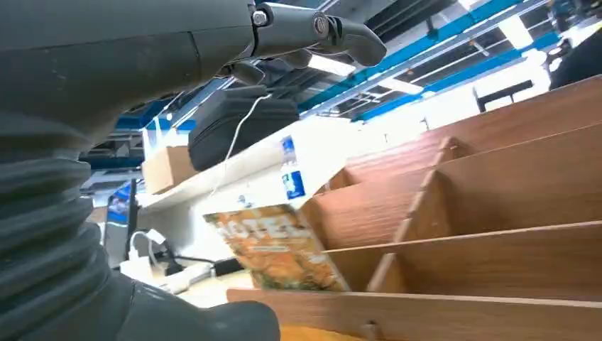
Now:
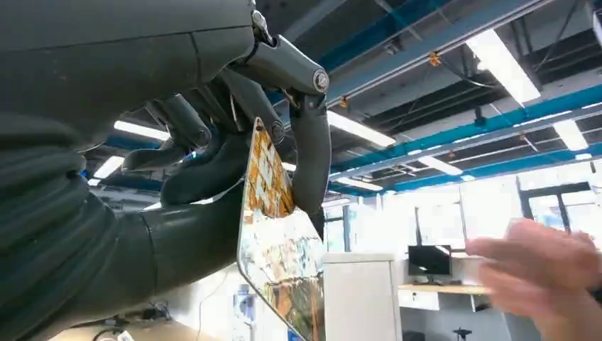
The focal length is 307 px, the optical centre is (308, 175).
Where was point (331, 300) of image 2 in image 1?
[316, 159]
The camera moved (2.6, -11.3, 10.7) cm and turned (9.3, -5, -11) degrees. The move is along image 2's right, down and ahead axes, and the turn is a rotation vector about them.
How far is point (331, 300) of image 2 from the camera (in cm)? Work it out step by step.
Same point in image 1: (316, 159)
Lens distortion: small
Without the rotation = (316, 159) rotated by (-9.3, 5, 11) degrees = (341, 213)
Shift in y = 213 - 300 = -87 px
Pixels from centre = 213 - 175 = 38 px
Depth = (focal length * move down - pixels from centre * move ahead) / shift = (307 * (-11.3) - 38 * 10.7) / (-87) = (-3469.1 - 406.6) / (-87) = -3875.7 / (-87) = 44.5 cm
